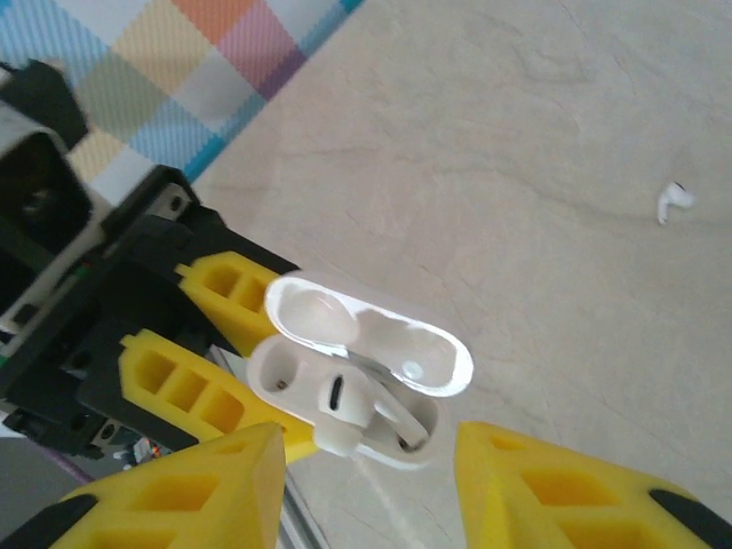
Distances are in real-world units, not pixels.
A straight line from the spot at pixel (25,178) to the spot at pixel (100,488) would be 7cm long.
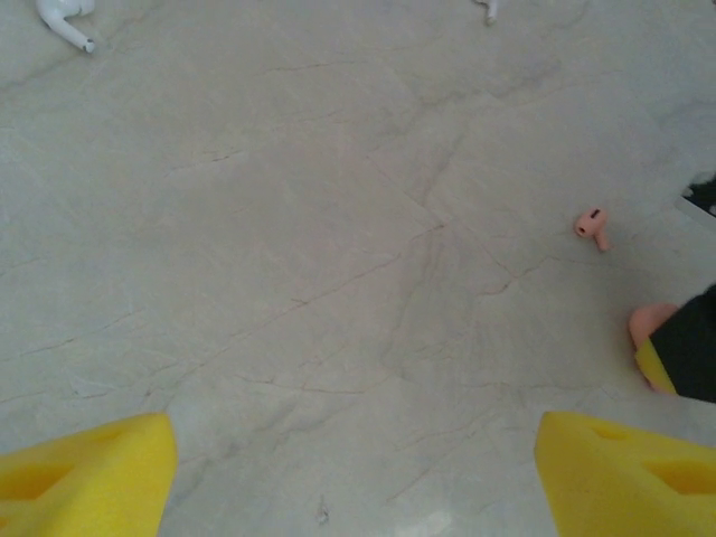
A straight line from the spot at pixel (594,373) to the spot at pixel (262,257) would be 22cm long.
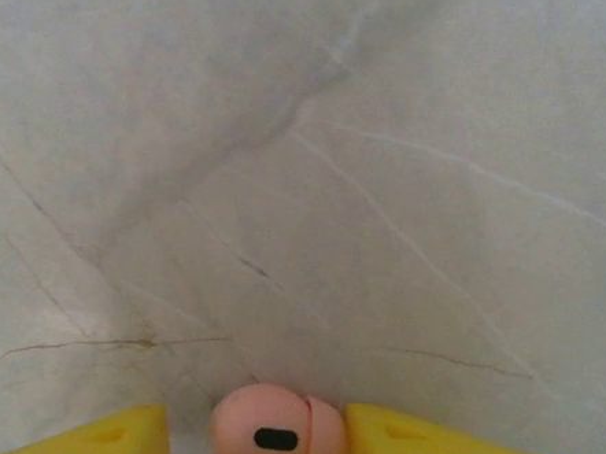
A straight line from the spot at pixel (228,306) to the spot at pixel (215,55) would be 4cm long.
